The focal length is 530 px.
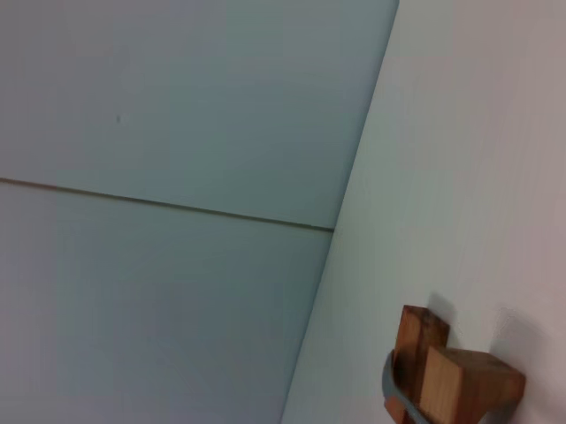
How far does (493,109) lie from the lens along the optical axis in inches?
10.79

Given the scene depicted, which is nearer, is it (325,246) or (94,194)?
(94,194)

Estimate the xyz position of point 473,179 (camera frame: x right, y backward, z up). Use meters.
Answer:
(0.097, -0.282, 0.018)

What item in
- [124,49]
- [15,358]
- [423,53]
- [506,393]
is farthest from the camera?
[15,358]

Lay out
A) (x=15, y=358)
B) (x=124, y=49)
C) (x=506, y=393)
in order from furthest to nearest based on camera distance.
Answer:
(x=15, y=358), (x=124, y=49), (x=506, y=393)

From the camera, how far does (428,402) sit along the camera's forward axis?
23.1cm

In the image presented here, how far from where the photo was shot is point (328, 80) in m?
0.476

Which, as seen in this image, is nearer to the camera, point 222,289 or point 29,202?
point 29,202

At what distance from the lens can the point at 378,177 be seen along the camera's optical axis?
1.411 ft

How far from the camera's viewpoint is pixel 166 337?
552 mm

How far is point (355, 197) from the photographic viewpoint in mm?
481

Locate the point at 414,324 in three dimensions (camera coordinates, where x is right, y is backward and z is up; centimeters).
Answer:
(6.7, -28.6, -5.9)

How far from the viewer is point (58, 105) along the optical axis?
45.0cm

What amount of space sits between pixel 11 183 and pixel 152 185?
11.7 centimetres

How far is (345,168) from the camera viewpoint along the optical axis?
510mm

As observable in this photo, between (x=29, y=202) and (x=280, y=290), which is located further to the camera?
(x=280, y=290)

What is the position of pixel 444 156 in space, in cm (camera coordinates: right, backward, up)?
(9.3, -32.1, 3.4)

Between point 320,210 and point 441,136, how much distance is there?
0.210 m

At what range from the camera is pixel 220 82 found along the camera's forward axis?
1.515ft

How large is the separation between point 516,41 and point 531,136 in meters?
0.056

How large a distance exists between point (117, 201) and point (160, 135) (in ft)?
0.243

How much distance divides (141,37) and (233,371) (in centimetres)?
35.1

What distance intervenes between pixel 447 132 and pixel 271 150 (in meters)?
0.205
